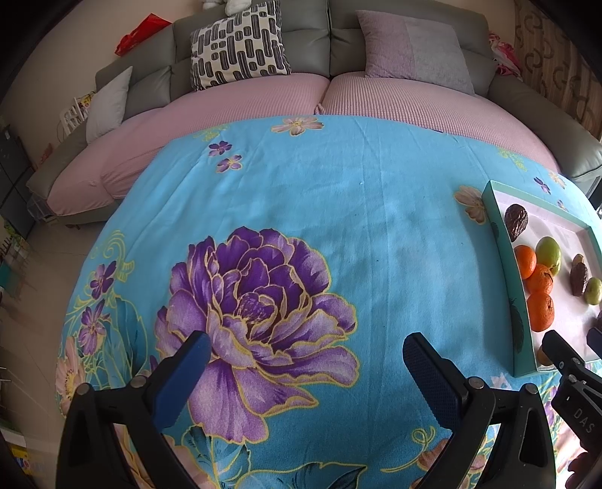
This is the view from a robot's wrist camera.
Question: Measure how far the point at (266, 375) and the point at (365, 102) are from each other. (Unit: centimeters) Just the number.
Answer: 55.5

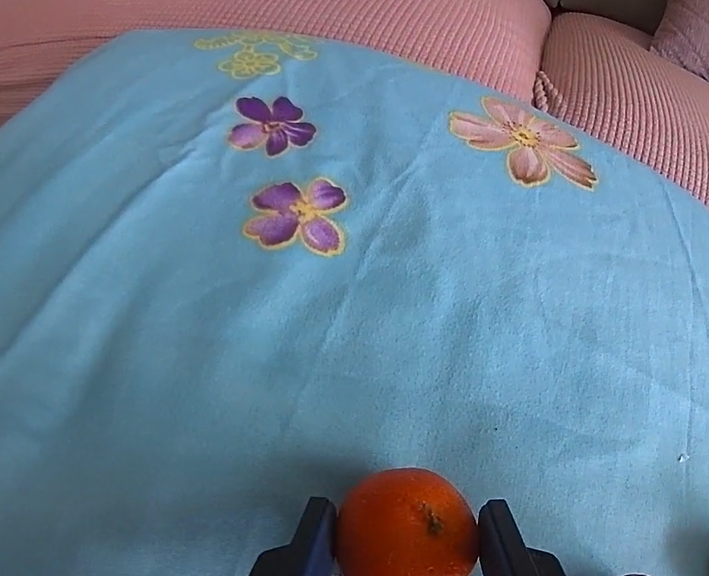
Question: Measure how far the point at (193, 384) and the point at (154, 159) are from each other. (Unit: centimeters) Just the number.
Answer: 11.4

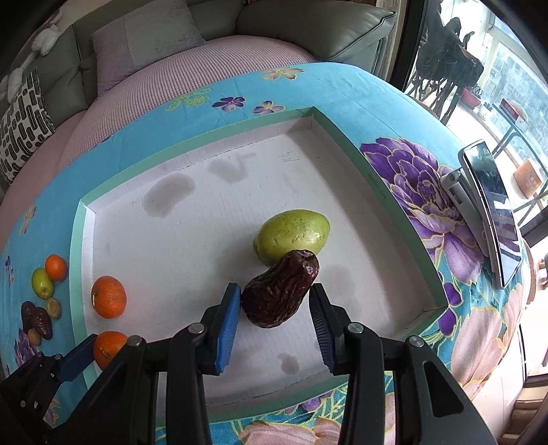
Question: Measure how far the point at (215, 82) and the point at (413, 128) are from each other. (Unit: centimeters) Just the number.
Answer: 34.2

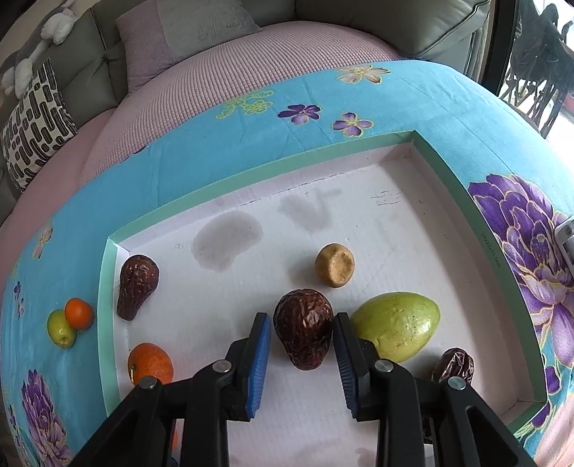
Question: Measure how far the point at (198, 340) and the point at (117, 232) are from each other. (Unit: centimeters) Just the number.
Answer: 12.7

